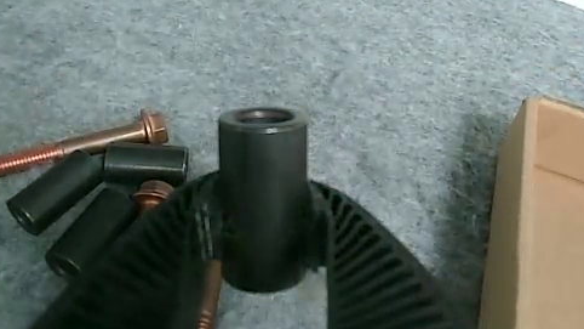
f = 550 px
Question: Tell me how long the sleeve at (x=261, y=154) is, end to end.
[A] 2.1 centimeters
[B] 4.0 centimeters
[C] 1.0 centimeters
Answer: B

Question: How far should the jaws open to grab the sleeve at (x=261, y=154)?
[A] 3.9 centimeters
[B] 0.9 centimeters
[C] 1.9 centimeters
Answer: C

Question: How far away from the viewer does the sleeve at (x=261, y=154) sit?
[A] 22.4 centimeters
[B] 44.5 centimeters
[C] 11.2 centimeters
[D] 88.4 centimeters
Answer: C

